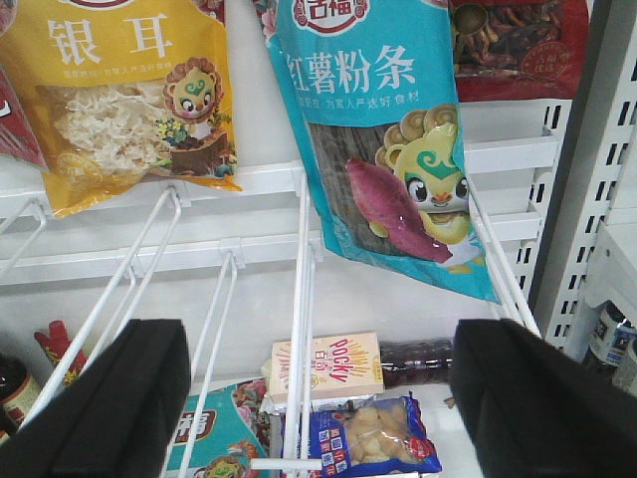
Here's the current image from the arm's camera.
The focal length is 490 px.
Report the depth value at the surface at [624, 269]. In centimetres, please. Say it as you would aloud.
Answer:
Fifty-six centimetres
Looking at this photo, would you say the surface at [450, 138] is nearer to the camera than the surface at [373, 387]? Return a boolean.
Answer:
True
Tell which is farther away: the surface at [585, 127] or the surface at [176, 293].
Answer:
The surface at [176, 293]
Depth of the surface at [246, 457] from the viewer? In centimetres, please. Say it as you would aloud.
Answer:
Sixty centimetres
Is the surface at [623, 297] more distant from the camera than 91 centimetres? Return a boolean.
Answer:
False
